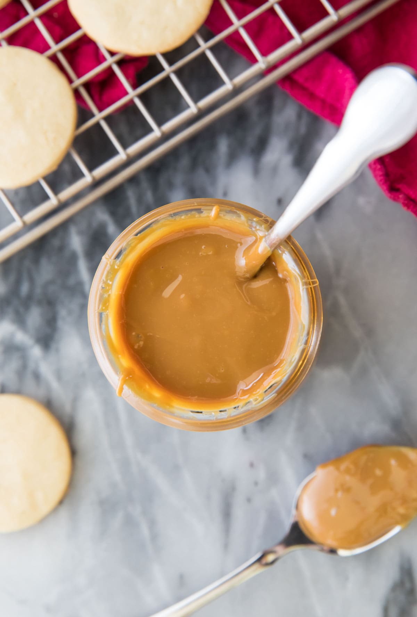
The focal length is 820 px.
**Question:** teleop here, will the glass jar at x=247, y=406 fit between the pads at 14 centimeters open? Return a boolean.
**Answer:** True

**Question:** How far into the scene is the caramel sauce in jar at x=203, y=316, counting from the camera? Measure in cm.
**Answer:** 26.4 centimeters

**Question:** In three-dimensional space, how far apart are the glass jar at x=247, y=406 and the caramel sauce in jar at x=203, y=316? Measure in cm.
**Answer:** 3.3 centimeters

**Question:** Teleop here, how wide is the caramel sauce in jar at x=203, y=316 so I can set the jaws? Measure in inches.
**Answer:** 2.9 inches

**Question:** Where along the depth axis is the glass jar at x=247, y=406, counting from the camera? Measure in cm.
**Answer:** 27.0 centimeters

